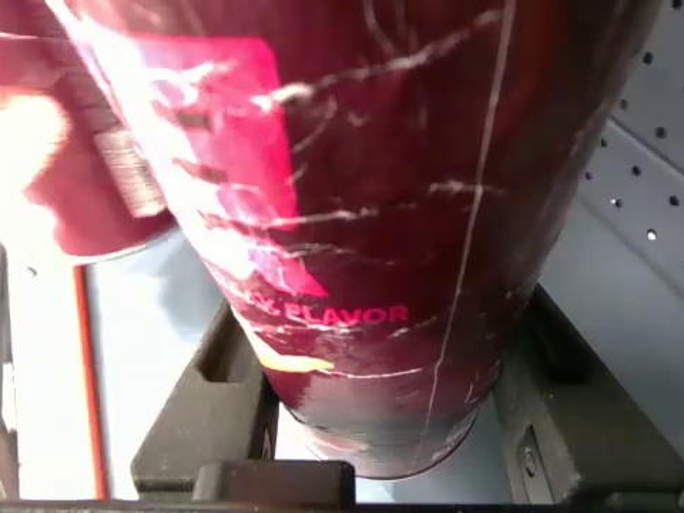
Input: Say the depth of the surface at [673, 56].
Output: 21.0 cm
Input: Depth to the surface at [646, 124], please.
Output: 23.6 cm
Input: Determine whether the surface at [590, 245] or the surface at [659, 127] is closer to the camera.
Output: the surface at [659, 127]
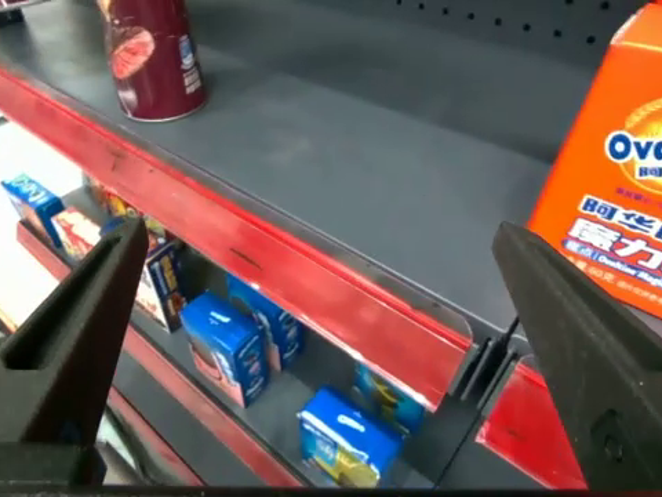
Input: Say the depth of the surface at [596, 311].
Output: 9.4 cm
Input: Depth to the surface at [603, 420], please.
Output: 8.4 cm
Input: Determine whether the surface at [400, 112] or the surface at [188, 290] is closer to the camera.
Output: the surface at [400, 112]
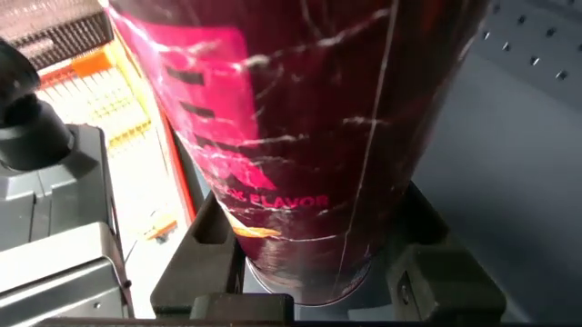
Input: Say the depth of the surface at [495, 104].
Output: 25.3 cm
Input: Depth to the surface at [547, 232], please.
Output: 18.1 cm
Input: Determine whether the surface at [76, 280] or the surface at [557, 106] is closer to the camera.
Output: the surface at [557, 106]
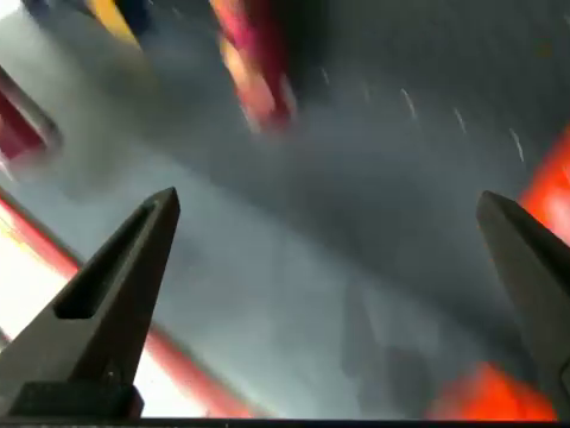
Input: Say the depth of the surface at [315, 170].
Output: 38.9 cm
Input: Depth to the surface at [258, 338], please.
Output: 31.3 cm
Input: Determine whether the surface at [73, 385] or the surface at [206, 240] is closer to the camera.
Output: the surface at [73, 385]
